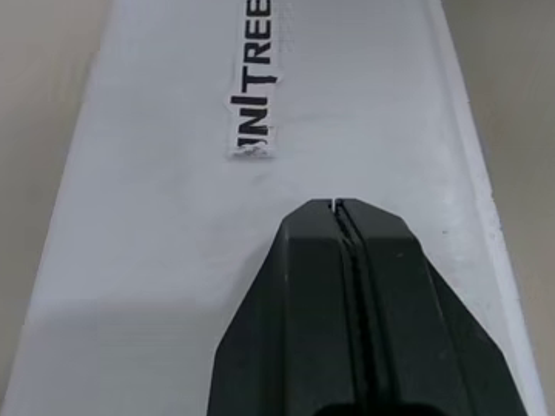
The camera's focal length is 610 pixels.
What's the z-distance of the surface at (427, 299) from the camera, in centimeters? ~6.8 centimeters.
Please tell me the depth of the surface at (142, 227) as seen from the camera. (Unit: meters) ~0.111 meters.
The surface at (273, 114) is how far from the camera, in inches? ~4.7 inches.
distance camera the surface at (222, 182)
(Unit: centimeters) ~11.3 centimeters.
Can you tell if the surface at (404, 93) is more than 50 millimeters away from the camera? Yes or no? Yes.
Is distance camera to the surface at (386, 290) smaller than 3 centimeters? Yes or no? No.
